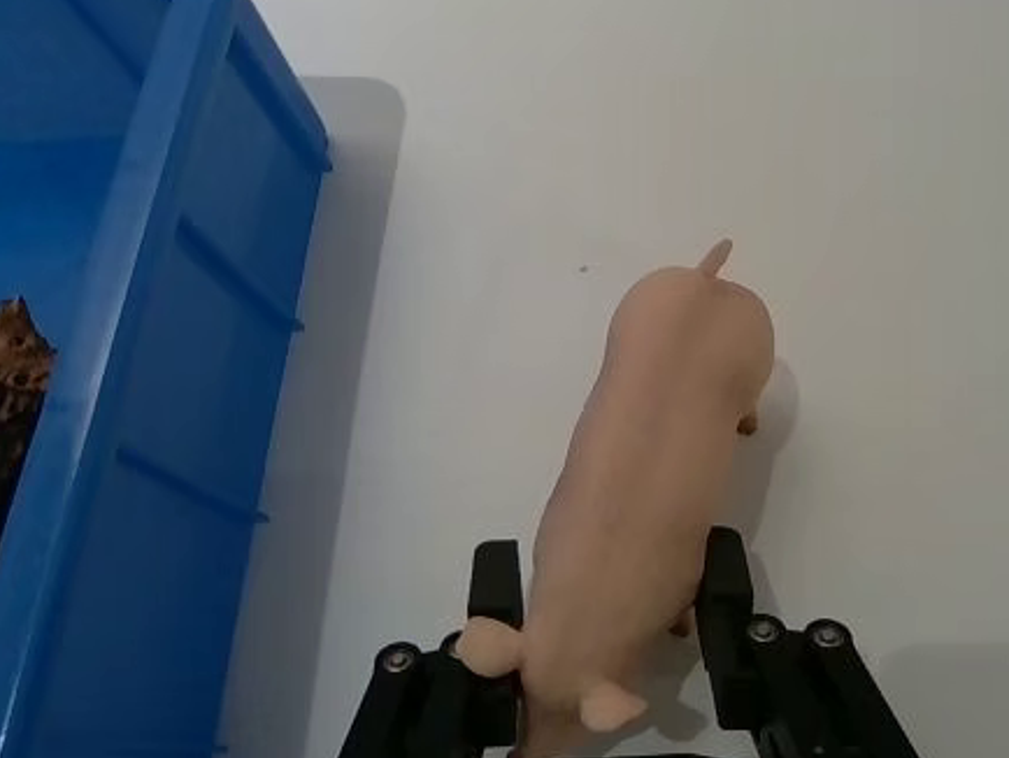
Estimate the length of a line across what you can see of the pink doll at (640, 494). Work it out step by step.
Actual size ≈ 9.1 cm
Edges: (516, 755), (740, 285)
Apparent size = √((740 - 516)² + (755 - 285)²) = 521 px
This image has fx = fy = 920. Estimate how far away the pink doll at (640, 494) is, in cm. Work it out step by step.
Depth = focal length · actual size / apparent size = 920 · 9.1 / 521 = 16.1 cm
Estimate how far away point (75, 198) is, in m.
0.253
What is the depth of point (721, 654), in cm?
14.8
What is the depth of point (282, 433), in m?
0.216
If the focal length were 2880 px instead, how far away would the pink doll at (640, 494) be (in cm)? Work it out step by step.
Depth = focal length · actual size / apparent size = 2880 · 9.1 / 521 = 50.3 cm
